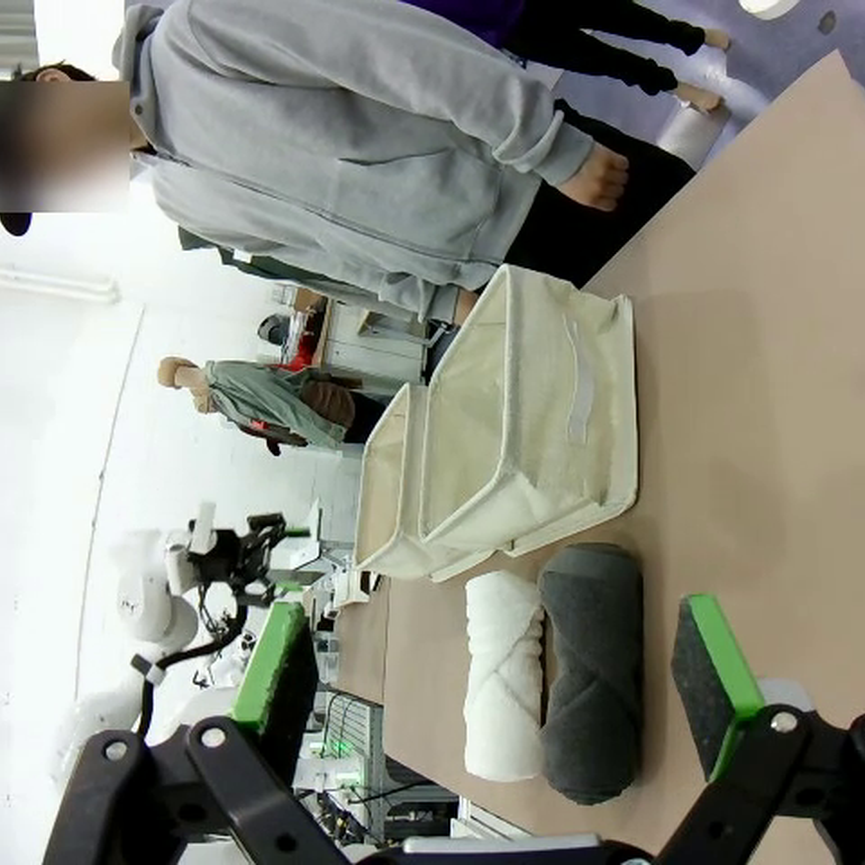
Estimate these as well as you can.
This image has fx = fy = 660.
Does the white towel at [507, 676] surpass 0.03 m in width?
Yep.

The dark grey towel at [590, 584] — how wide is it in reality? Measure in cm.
6.5 cm.

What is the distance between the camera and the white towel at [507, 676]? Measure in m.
0.618 m.

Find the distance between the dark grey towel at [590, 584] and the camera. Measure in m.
0.509 m.

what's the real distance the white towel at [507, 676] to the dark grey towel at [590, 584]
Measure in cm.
17.3 cm.

